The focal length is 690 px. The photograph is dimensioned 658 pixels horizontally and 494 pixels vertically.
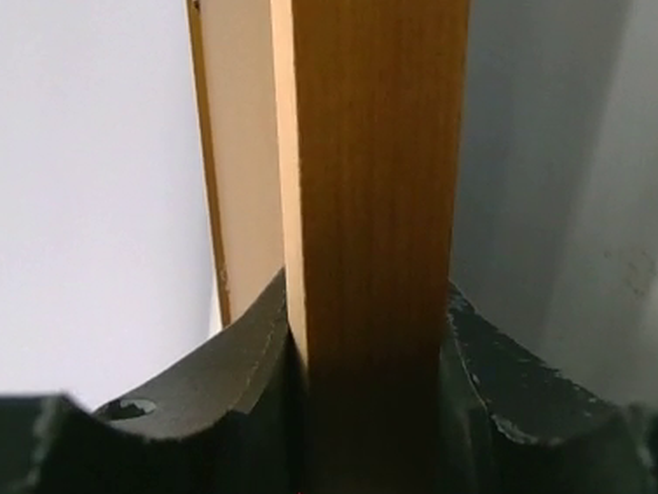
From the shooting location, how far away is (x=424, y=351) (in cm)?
10.8

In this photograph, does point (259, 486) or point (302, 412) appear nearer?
point (259, 486)

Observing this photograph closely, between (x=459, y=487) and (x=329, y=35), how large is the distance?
0.06 meters

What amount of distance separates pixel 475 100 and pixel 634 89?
0.07 m

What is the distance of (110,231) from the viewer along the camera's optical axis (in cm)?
76.6

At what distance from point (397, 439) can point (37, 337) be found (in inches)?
30.46

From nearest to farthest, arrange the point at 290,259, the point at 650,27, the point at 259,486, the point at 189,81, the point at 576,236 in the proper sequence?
1. the point at 259,486
2. the point at 290,259
3. the point at 650,27
4. the point at 576,236
5. the point at 189,81

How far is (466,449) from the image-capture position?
0.256ft

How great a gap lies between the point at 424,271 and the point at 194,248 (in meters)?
0.71

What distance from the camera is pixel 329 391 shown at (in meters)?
0.11

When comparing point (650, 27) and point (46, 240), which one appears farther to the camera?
point (46, 240)

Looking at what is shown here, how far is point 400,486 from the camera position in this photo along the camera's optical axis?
0.12 metres

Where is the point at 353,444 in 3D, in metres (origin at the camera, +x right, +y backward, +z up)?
(0.004, -0.114, -0.031)

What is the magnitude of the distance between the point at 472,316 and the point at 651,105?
0.204 ft

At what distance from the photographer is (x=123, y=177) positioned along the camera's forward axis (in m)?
0.74

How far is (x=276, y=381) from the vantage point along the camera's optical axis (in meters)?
0.09

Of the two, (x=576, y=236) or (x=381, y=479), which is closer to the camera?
(x=381, y=479)

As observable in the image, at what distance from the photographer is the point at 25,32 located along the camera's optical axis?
2.142 feet

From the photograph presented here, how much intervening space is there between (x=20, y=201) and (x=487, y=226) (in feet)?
2.10

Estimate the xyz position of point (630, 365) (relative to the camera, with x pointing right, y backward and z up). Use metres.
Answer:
(0.063, -0.145, -0.025)

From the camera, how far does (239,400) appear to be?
0.08 metres

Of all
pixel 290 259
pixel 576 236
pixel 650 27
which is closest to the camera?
pixel 290 259

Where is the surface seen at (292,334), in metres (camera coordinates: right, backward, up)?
(-0.005, -0.108, -0.013)
